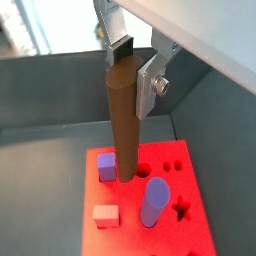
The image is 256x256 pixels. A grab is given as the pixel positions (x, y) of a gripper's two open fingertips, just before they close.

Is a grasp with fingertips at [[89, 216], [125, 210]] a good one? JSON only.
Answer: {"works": true}

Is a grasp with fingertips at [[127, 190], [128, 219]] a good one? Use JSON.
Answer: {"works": false, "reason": "slips"}

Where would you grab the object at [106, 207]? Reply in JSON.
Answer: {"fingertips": [[106, 233], [108, 203]]}

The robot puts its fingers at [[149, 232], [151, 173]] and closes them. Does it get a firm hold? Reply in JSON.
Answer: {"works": true}

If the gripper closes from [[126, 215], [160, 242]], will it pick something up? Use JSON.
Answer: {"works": false, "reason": "misses"}

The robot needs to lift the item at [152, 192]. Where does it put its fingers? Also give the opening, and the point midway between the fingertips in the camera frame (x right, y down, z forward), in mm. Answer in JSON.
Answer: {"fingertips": [[138, 188], [170, 214]], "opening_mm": 55, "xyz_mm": [44, 84, 237]}

